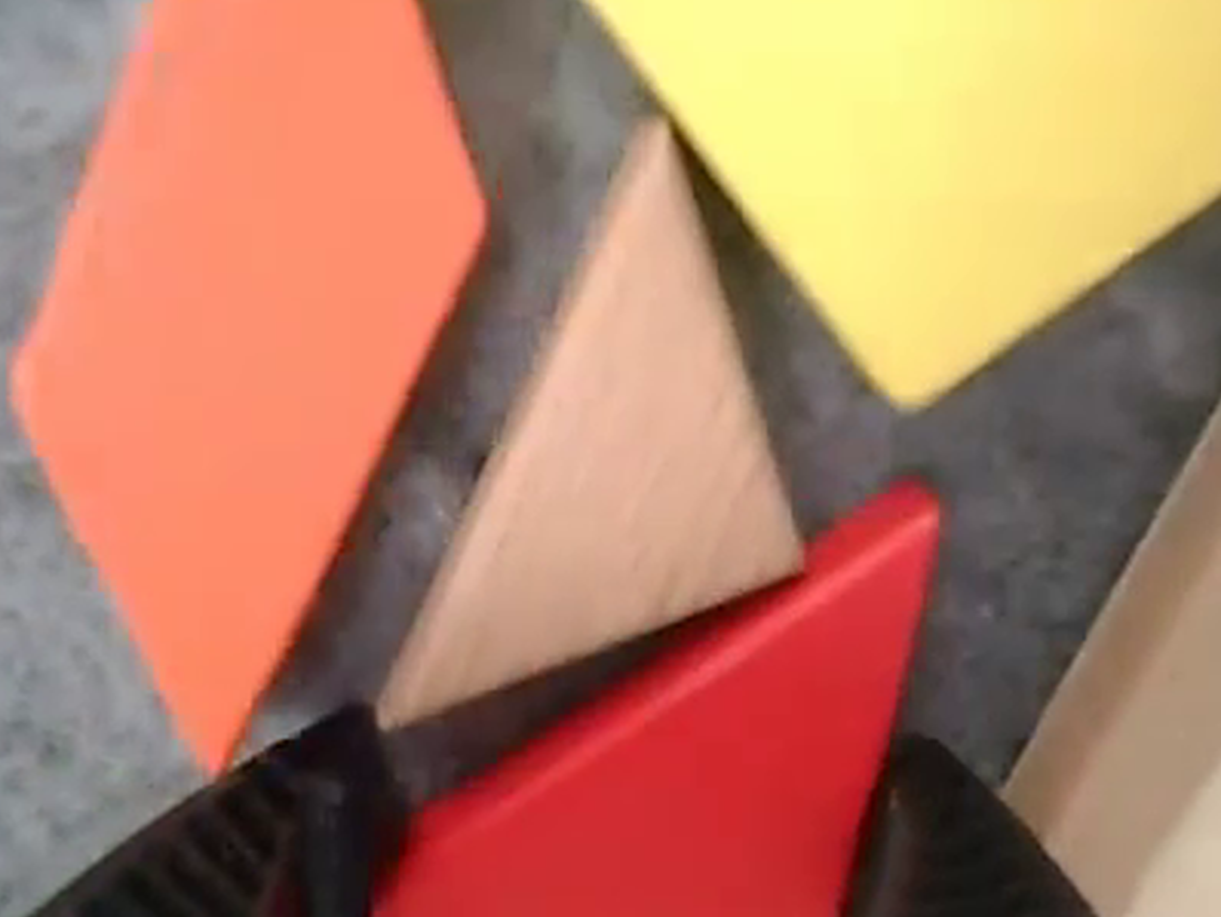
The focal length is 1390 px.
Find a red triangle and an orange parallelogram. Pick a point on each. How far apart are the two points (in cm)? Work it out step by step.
Red triangle: pixel (648, 881), depth ≈ 11.7 cm
Orange parallelogram: pixel (250, 406), depth ≈ 10.1 cm
Difference across the image ≈ 5.0 cm
Depth difference = 11.7 - 10.1 = 1.6 cm
Straight-line distance = sqrt(difference across the image^2 + depth difference^2) = sqrt(5.0^2 + 1.6^2) = 5.2 cm
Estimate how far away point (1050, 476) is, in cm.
11.1
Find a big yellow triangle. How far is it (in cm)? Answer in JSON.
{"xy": [940, 23], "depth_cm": 9.0}
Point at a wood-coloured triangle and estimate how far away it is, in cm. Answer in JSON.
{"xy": [618, 464], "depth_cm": 10.3}
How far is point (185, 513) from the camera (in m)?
0.104
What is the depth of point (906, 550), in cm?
10.6
